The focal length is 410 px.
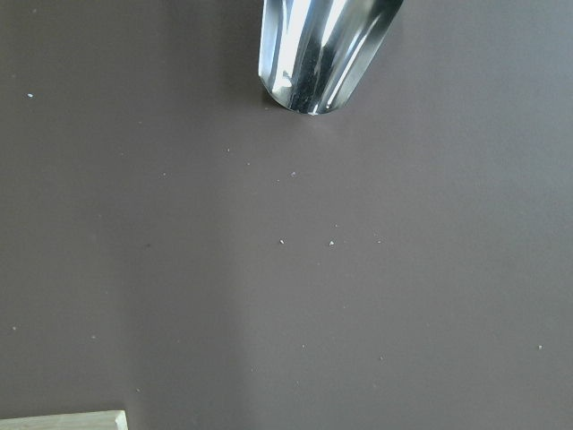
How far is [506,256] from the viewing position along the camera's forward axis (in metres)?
0.332

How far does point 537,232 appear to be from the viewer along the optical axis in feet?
1.083

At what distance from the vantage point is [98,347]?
33.9cm

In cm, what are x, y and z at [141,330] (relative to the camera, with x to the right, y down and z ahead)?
(-11.9, 9.5, 33.7)

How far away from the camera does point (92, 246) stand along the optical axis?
33.1cm

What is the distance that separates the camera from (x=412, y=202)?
328 mm

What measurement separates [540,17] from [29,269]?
0.447m

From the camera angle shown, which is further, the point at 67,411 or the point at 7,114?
the point at 67,411

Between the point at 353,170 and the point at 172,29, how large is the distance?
17.7 centimetres

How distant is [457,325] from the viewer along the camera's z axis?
33.7cm

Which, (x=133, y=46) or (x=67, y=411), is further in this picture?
(x=67, y=411)

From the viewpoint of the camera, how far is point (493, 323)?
13.26 inches

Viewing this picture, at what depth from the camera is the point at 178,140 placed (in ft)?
1.064

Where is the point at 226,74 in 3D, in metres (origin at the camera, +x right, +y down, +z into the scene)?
(-0.048, -0.107, 0.320)

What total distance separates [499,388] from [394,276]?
130 millimetres

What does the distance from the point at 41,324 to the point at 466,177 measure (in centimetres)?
36.2

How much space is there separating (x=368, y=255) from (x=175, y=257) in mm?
154

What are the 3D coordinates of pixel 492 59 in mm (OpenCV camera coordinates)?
(158, -119, 319)

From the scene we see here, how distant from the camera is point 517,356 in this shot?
0.339m

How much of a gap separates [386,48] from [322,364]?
0.255 metres
